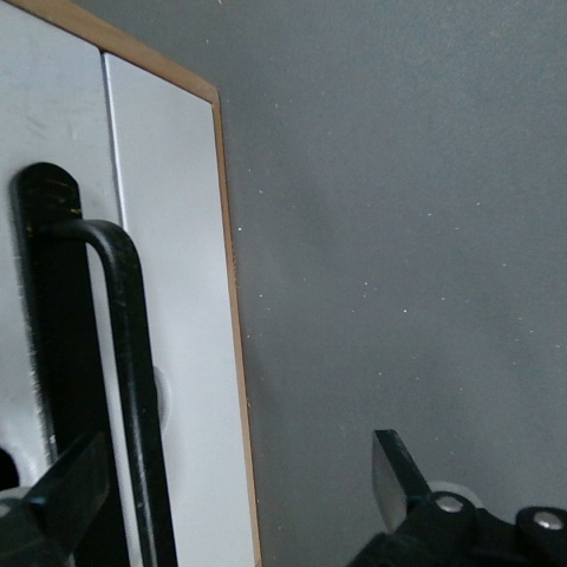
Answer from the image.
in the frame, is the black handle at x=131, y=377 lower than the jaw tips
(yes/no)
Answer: no
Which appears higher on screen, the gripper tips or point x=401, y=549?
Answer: the gripper tips
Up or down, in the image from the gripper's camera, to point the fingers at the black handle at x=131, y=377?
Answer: up
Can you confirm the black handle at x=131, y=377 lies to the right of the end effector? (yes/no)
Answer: no
